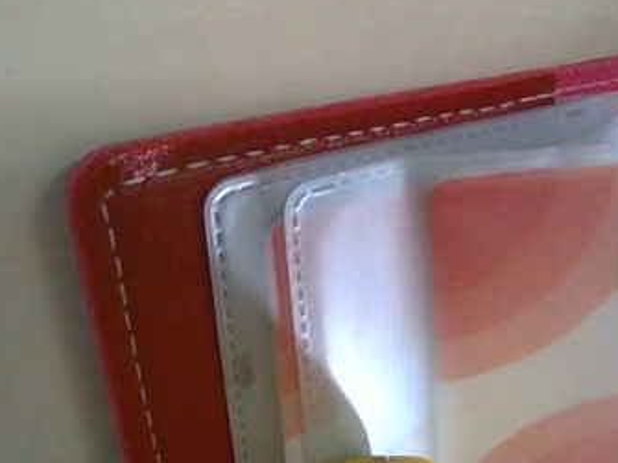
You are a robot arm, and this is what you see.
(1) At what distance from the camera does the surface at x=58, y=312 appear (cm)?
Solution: Around 7.5 centimetres
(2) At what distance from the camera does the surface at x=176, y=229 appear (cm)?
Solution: Around 7.2 centimetres
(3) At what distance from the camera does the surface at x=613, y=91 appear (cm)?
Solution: Around 9.1 centimetres
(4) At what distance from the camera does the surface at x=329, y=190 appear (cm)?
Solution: Around 7.6 centimetres
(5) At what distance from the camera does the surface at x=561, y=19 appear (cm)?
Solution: Around 8.9 centimetres
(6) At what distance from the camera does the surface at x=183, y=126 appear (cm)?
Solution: Around 7.4 centimetres
